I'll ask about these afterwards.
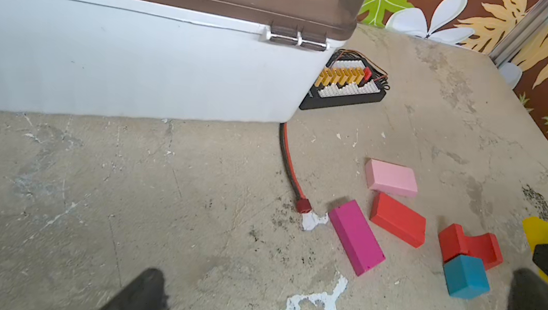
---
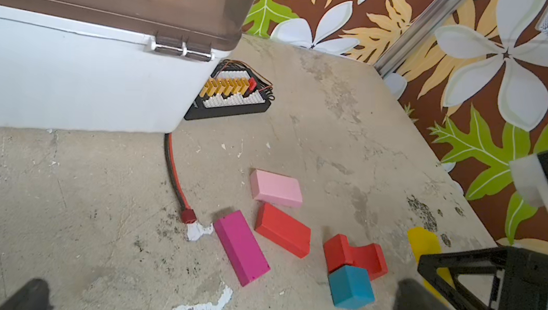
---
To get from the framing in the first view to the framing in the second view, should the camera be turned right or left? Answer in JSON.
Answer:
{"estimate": "right"}
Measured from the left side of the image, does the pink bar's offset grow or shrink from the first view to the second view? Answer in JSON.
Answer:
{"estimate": "shrink"}
